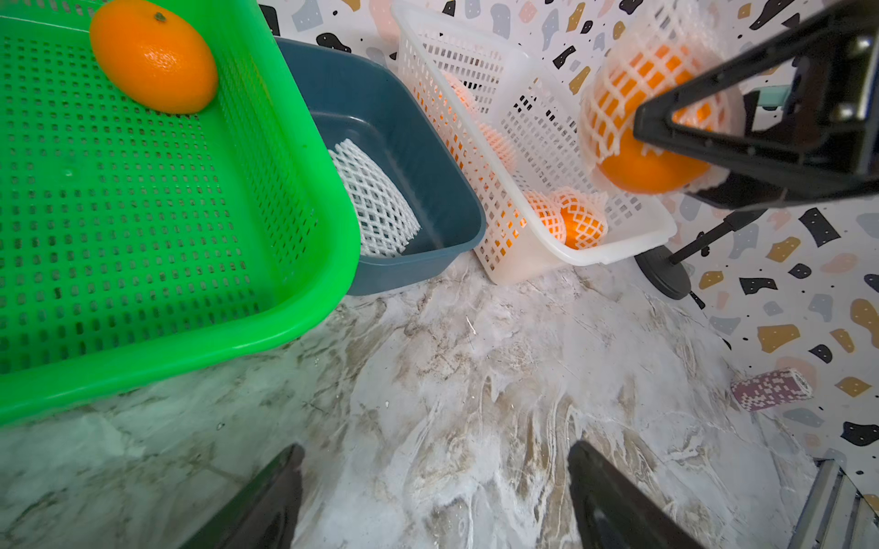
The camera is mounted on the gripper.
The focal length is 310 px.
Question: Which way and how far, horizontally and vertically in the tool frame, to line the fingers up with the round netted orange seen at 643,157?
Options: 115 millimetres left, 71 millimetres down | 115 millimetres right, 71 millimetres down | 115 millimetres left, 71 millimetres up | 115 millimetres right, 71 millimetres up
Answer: 115 millimetres right, 71 millimetres up

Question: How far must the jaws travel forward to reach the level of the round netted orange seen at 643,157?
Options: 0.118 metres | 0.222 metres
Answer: 0.118 metres

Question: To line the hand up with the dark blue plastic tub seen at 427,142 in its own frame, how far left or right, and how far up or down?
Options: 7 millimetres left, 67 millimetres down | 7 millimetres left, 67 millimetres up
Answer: 7 millimetres left, 67 millimetres up

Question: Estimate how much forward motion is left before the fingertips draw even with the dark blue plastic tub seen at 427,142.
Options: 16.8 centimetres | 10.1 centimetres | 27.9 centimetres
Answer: 27.9 centimetres

